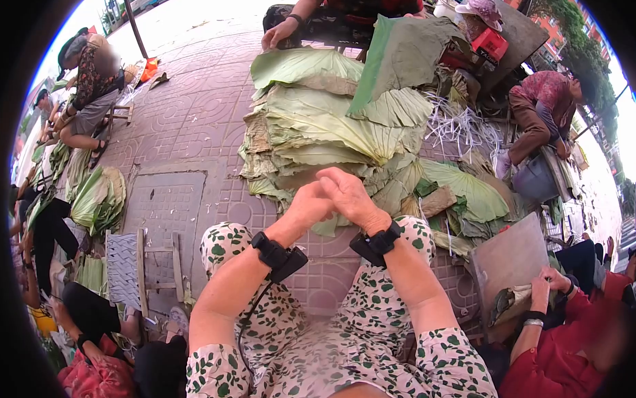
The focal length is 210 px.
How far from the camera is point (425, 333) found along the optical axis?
23.5cm

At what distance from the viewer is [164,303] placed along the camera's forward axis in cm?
61.5

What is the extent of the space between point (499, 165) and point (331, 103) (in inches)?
46.60

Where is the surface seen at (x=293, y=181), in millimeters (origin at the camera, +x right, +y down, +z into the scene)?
(-70, -50, 610)

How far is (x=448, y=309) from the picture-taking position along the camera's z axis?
0.27 meters

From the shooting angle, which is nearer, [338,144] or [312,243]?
[338,144]

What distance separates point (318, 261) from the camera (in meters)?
0.72

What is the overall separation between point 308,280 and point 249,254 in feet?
1.51

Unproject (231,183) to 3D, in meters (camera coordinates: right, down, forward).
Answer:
(-0.350, -0.064, 0.809)

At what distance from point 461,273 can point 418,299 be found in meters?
0.66

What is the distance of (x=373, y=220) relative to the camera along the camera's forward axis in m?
0.32

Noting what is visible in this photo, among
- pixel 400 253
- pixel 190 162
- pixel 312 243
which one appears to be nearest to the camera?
pixel 400 253

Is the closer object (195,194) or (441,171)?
(195,194)

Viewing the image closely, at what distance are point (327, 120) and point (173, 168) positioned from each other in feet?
2.58

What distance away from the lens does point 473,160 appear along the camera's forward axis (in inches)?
38.43

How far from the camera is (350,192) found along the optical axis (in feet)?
1.09

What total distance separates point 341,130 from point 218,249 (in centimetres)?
37.6

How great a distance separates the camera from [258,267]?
0.29m

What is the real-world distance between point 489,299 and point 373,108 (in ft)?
2.06

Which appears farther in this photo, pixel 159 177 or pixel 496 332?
pixel 159 177

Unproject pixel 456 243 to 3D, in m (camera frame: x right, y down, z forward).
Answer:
(0.573, 0.181, 0.725)

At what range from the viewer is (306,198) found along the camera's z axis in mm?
333

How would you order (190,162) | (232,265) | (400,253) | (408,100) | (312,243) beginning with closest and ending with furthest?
(232,265) < (400,253) < (408,100) < (312,243) < (190,162)
